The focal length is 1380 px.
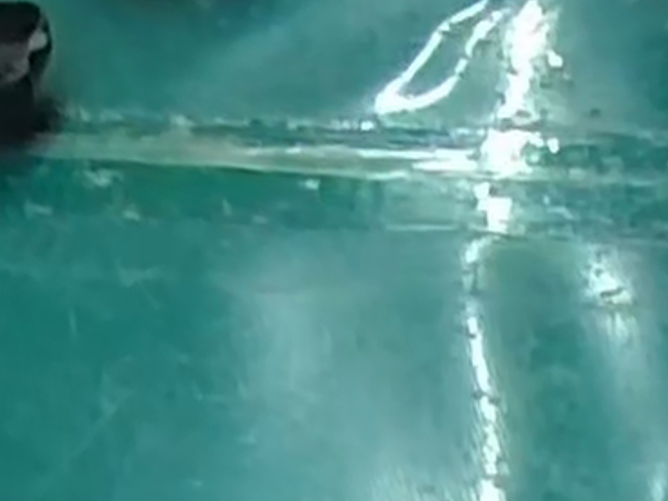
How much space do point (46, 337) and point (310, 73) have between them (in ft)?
0.453

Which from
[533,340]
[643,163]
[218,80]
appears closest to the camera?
[533,340]

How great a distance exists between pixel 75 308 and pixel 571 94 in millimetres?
165

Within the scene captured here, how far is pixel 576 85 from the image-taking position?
17.02 inches

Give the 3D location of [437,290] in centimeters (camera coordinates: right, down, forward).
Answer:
(2.7, 1.0, 36.5)

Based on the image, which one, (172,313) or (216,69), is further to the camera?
(216,69)

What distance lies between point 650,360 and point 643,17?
156 mm

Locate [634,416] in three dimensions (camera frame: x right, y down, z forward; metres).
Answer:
(0.071, 0.039, 0.326)

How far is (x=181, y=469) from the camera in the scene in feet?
1.084

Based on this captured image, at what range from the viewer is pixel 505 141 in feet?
1.356

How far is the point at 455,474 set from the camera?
0.319 meters

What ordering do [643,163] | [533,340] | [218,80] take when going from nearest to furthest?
[533,340] < [643,163] < [218,80]

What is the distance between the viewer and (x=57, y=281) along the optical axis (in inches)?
15.21

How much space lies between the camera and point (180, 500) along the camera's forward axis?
12.73 inches

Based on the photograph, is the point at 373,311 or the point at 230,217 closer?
the point at 373,311

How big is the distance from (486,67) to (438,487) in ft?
0.565

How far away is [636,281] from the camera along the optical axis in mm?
359

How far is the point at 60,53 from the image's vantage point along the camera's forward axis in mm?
482

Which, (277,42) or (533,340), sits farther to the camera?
(277,42)

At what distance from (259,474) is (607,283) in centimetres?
10.5

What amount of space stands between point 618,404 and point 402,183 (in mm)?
105

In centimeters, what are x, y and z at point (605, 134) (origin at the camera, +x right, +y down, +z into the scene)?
(8.0, -3.4, 40.9)

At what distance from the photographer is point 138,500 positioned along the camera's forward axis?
0.325 m
